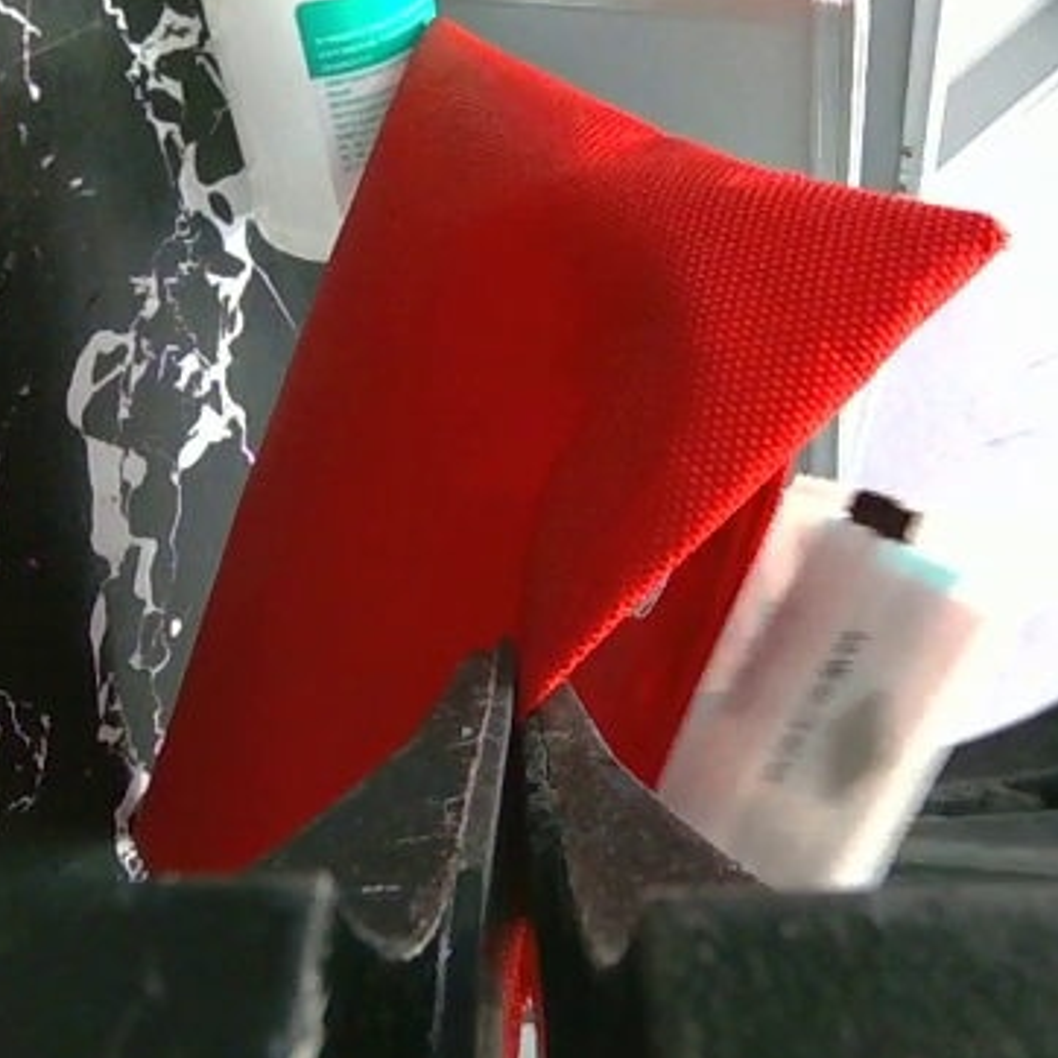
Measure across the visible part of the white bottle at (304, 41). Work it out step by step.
True size ≈ 3.8 cm
Opposite edges: (213, 50), (423, 30)
Size in the image = √((423 - 213)² + (50 - 30)²) = 211 px
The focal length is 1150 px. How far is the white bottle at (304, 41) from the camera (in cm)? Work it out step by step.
Distance from the camera = focal length × true size / size in the image = 1150 × 3.8 / 211 = 20.7 cm
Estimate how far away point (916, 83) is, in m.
0.434
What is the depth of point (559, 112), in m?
0.158
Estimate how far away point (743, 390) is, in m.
0.122
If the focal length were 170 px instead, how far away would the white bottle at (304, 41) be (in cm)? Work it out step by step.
Distance from the camera = focal length × true size / size in the image = 170 × 3.8 / 211 = 3.1 cm
